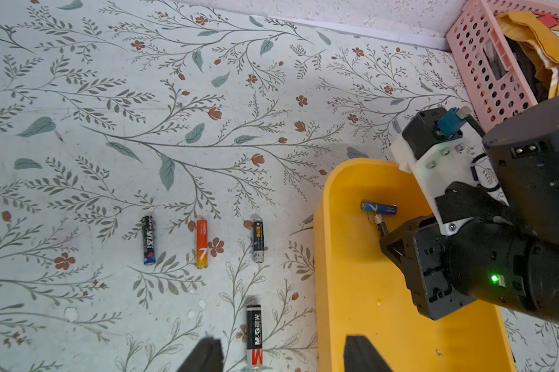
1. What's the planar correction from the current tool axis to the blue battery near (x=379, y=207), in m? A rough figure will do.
0.10 m right, then 0.07 m down
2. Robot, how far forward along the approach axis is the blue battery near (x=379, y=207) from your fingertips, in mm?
219 mm
